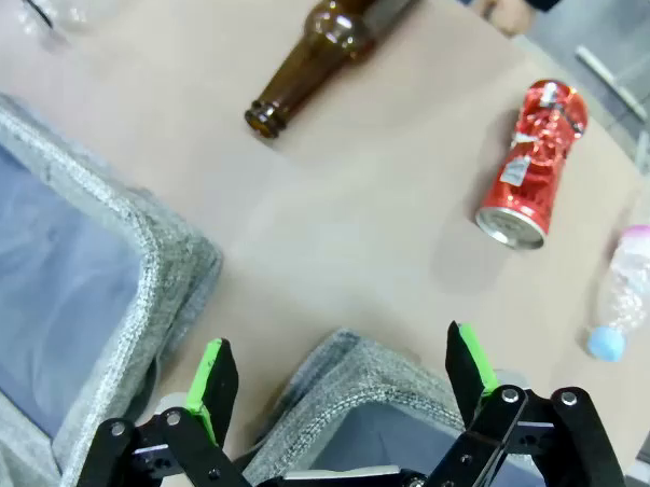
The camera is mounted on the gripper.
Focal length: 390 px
[request] Depth estimate for the crushed bright red can at (531, 161), please.
[reply] From the viewpoint of this photo, the crushed bright red can at (531, 161) is 0.237 m away.
[request] Quick one: depth of the small plastic bottle at (626, 286)?
[reply] The camera is separated from the small plastic bottle at (626, 286) by 0.251 m.
[request] does pixel (125, 284) sit further than 0.11 m away from the lens
Return a boolean.
[reply] True
[request] Tell me how far into the scene pixel (471, 245) sits, measured from the camera.
[reply] Pixel (471, 245) is at a depth of 0.270 m.
[request] Estimate the real-world distance between pixel (189, 24) and pixel (353, 249).
[reply] Measured in 3D, the distance from pixel (189, 24) to pixel (353, 249) is 0.214 m.
[request] does pixel (368, 434) exceed 0.13 m in distance from the camera
Return a boolean.
[reply] True
